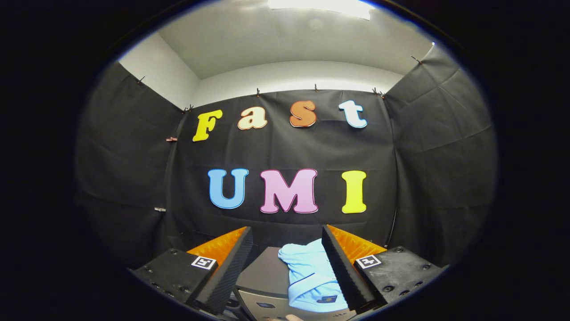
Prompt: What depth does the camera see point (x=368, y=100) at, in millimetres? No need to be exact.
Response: Approx. 1003 millimeters.

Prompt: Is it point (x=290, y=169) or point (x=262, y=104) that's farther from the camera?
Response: Point (x=262, y=104).

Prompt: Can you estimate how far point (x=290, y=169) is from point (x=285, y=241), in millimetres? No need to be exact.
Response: Approx. 527 millimeters.

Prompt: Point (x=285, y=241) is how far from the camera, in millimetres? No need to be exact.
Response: Approx. 785 millimeters.

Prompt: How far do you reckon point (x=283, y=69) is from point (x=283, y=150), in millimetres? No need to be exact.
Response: Approx. 1400 millimeters.

